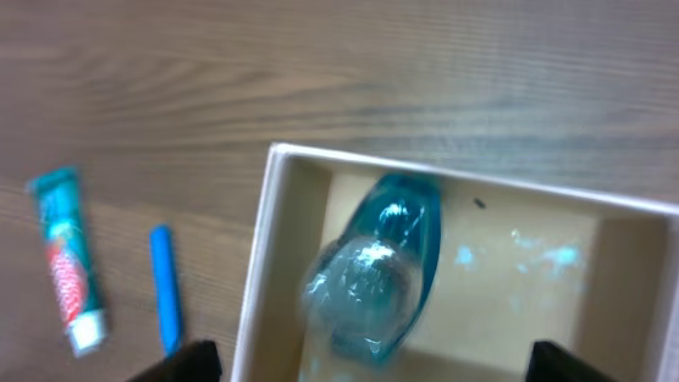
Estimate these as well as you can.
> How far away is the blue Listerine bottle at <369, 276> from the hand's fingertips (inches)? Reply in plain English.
About 3.2 inches straight-line.
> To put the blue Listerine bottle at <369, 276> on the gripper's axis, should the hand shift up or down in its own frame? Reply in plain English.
Go down.
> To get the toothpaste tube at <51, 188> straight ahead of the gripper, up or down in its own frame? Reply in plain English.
Go down.
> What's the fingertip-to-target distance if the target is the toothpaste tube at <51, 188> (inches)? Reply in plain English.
13.6 inches, roughly.
